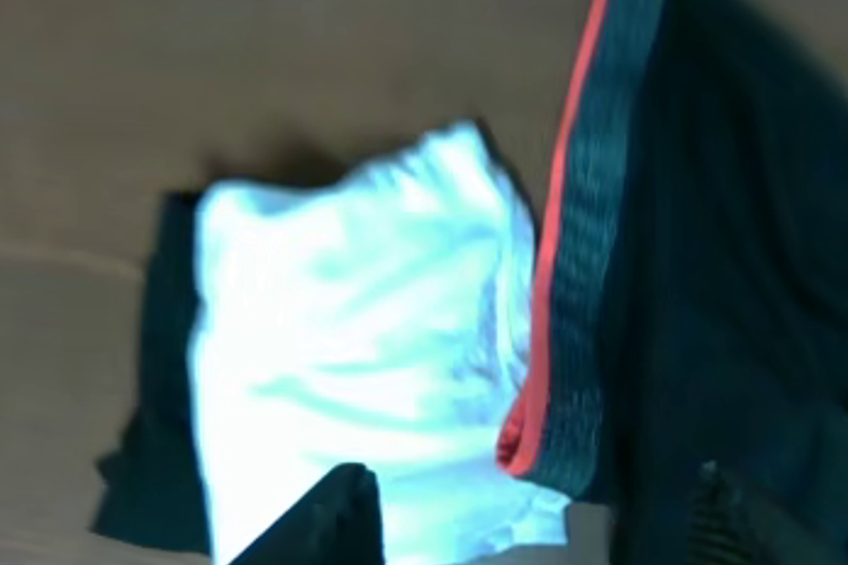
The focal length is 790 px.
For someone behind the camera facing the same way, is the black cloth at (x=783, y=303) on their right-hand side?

Yes

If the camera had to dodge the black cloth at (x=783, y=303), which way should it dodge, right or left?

Left

